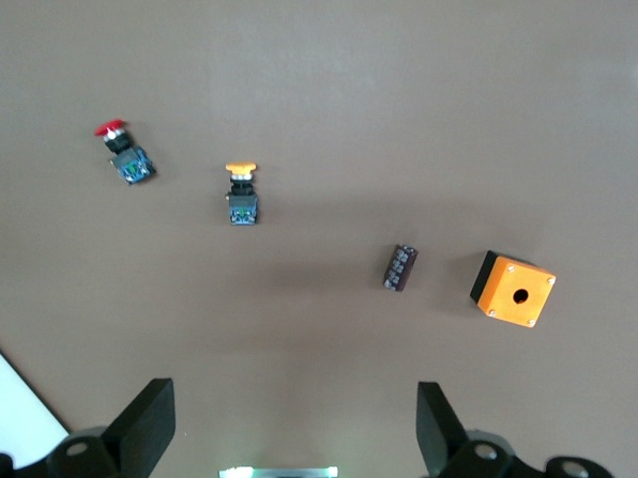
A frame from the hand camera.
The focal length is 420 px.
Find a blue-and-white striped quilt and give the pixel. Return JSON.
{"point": null}
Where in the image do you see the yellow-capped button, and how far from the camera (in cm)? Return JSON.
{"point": [242, 190], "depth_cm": 55}
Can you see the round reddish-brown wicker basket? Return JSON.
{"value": false}
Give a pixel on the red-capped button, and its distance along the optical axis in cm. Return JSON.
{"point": [125, 152], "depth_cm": 53}
